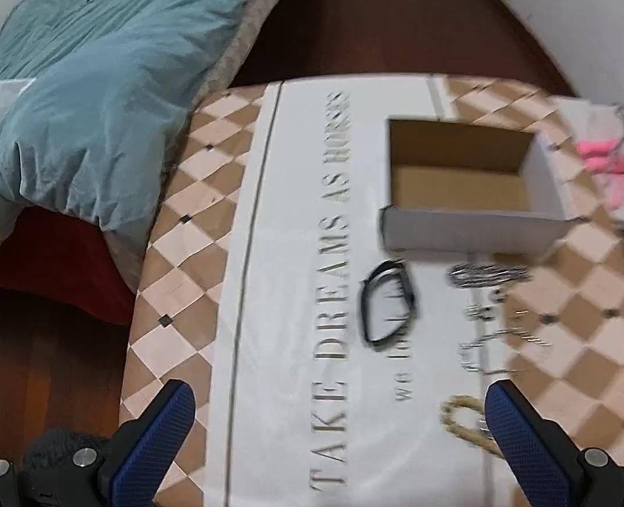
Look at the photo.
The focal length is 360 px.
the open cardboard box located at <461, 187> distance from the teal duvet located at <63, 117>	48.2 cm.
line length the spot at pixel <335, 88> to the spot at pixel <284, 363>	39.4 cm.
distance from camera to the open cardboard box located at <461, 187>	37.3 cm.
